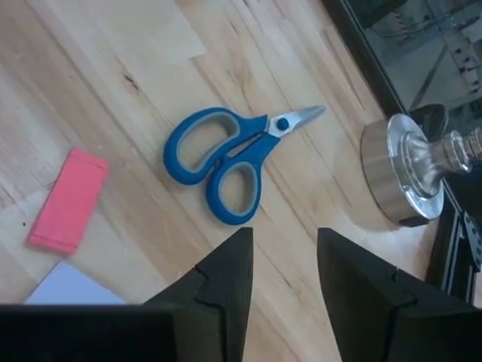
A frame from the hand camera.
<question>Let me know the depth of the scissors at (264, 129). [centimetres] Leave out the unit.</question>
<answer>24.9</answer>
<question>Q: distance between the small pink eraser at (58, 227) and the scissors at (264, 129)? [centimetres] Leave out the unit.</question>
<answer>15.4</answer>
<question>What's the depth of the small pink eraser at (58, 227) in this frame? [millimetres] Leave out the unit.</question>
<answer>144</answer>
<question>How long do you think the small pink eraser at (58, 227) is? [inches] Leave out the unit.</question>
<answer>1.9</answer>
